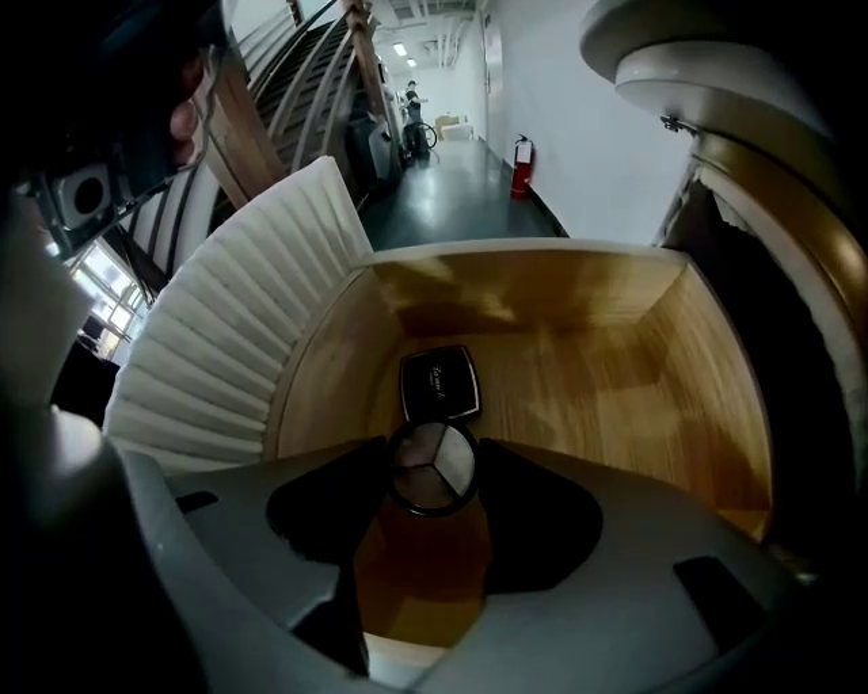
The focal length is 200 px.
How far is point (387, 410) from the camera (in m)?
0.181
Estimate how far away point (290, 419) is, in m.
0.095
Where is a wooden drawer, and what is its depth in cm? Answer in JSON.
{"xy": [544, 297], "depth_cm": 15.3}
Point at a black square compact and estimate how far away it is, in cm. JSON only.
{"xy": [440, 384], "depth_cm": 17.2}
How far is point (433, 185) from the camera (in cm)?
167.2
